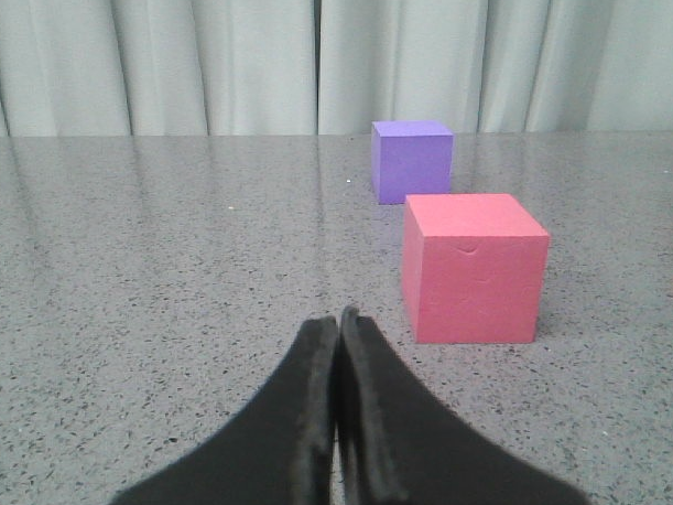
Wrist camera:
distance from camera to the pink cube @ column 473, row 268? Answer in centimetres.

It's roughly 25.7 centimetres from the lens.

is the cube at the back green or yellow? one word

Purple

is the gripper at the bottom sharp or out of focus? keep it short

out of focus, blurry

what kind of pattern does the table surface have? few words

fine dark and light speckles

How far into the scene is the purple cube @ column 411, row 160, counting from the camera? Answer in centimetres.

About 44.6 centimetres from the camera.

